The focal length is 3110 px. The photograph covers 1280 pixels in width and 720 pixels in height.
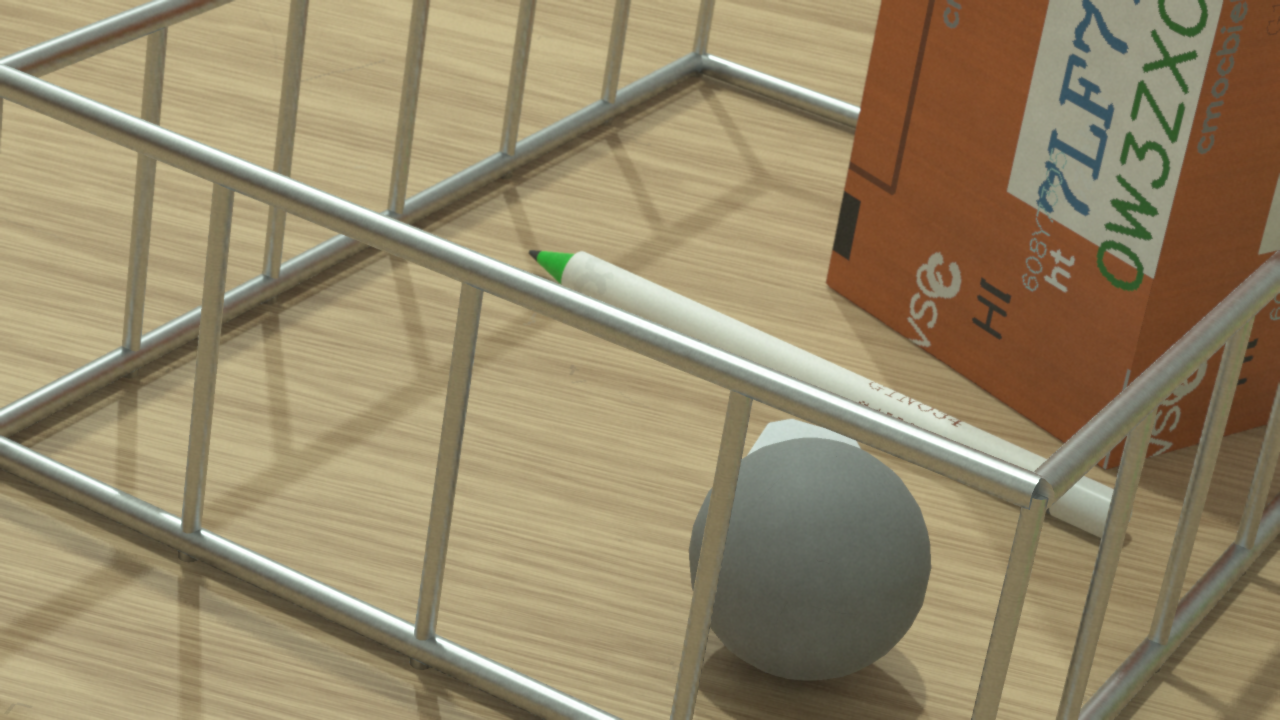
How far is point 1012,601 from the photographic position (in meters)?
0.473

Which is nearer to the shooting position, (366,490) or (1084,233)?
(366,490)

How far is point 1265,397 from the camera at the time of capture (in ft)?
2.187

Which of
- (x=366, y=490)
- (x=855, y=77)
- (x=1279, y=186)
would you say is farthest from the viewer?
(x=855, y=77)

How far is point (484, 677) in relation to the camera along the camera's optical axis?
53.1 cm

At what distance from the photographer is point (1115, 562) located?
1.697 ft

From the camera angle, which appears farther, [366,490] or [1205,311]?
[1205,311]

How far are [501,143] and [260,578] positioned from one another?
200 millimetres

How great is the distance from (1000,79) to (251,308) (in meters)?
0.163

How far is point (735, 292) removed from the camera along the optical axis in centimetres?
69.2

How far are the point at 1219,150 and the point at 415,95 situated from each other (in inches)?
6.88

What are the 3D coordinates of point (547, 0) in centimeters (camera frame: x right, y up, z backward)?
(-2.5, 9.7, -83.6)

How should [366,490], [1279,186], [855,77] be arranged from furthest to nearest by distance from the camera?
[855,77]
[1279,186]
[366,490]

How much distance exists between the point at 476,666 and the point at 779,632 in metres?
0.052

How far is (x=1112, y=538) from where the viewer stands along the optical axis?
515 mm

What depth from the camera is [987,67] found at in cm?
64.8

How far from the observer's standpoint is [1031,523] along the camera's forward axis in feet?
1.532

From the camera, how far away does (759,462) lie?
54.1cm

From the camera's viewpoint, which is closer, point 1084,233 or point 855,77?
point 1084,233

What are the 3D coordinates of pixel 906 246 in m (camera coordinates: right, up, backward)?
(0.058, 0.025, -0.678)

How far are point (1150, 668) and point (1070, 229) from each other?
4.33 inches

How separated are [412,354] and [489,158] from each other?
0.091m

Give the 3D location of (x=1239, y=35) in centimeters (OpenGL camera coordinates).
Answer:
(11.6, 6.3, -60.3)
